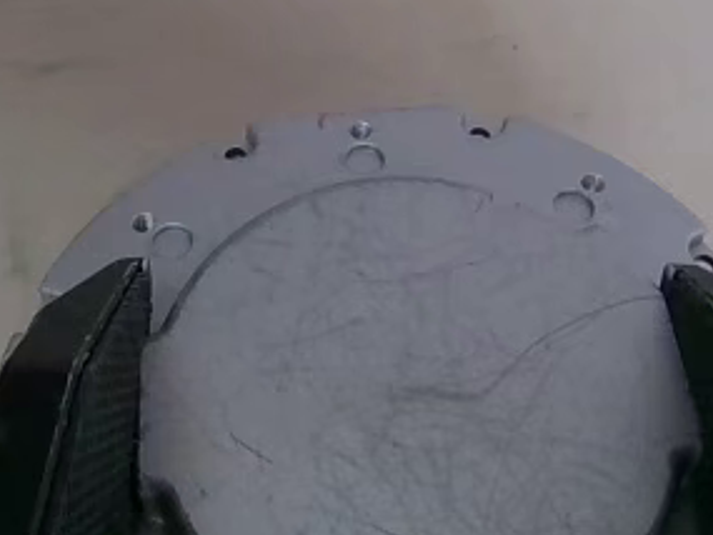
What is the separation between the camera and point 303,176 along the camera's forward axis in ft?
0.378

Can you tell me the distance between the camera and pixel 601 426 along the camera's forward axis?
96 millimetres

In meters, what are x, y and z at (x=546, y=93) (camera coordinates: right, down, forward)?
(0.033, -0.031, 0.176)

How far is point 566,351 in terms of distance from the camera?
101 mm

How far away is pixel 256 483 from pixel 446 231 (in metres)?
0.034

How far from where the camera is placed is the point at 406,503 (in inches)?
3.56

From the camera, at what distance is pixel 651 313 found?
4.09 inches

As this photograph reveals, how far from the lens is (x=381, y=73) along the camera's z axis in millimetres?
175

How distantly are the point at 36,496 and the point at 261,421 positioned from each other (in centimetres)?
2.7

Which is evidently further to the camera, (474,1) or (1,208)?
(474,1)

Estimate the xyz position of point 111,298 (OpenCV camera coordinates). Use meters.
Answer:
(-0.023, 0.003, 0.094)

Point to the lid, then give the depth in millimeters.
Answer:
[421,413], 96 millimeters

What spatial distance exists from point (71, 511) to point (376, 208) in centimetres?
4.9

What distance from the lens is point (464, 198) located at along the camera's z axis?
4.34 inches

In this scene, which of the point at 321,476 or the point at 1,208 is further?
the point at 1,208

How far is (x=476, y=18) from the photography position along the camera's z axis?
0.608 ft

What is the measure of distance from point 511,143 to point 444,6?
0.075 meters
